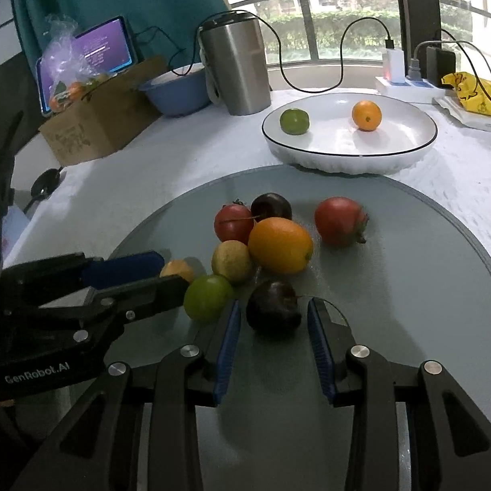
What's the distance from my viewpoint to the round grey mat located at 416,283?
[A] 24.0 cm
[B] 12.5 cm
B
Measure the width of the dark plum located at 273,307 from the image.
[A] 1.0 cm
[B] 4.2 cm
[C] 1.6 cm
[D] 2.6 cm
D
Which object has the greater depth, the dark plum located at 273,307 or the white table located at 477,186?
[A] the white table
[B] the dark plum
A
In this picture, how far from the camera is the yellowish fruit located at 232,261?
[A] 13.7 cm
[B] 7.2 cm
A
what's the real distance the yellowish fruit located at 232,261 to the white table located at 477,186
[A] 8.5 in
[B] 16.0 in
A
